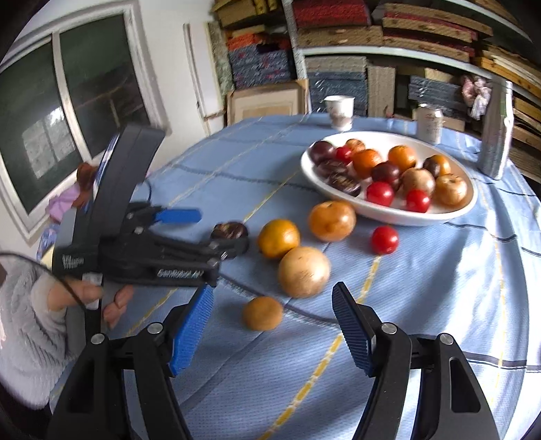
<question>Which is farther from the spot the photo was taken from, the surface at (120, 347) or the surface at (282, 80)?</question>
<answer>It would be the surface at (282, 80).</answer>
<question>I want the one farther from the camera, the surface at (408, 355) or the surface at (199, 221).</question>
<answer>The surface at (199, 221) is further away.</answer>
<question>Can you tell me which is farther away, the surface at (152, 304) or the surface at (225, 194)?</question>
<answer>The surface at (225, 194) is farther.</answer>
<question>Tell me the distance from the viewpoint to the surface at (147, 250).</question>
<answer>Roughly 124 millimeters from the viewpoint.</answer>
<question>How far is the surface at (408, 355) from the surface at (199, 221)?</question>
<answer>It's about 276 millimeters.</answer>
